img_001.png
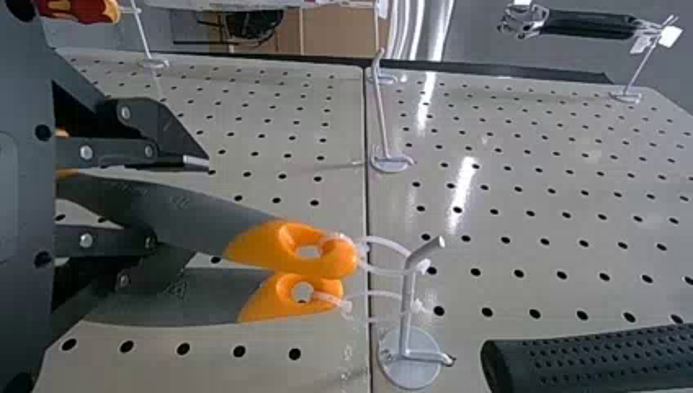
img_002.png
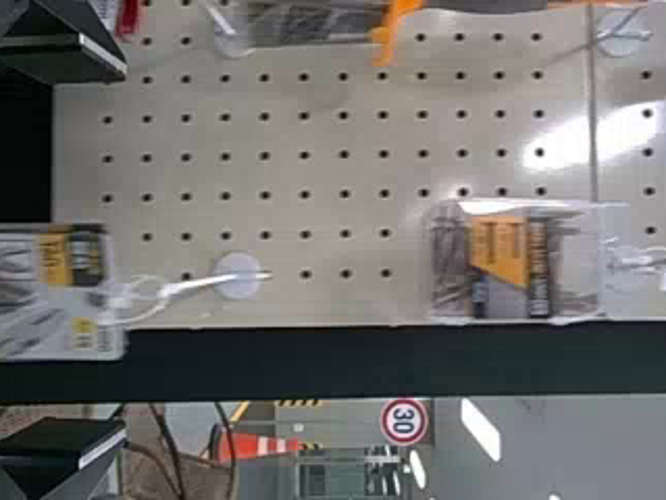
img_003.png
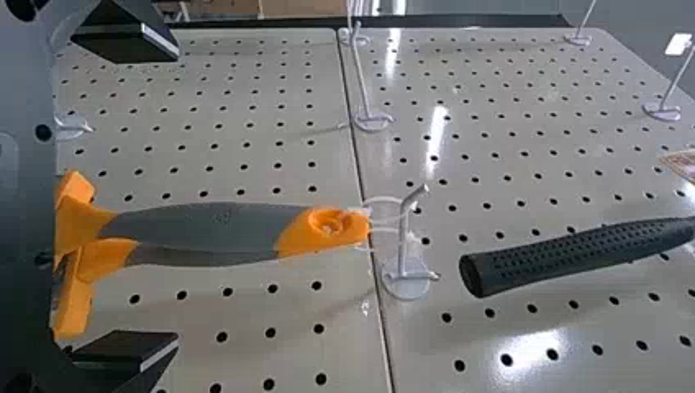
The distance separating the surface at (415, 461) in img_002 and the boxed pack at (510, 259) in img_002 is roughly 4.094 m.
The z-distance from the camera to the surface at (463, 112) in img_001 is 0.392 m.
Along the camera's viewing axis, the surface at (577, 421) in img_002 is 2.936 m out.
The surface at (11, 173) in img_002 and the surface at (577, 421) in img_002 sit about 3.407 m from each other.
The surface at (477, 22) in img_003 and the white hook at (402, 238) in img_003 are 0.500 m apart.
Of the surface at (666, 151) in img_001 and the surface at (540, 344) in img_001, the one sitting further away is the surface at (666, 151) in img_001.
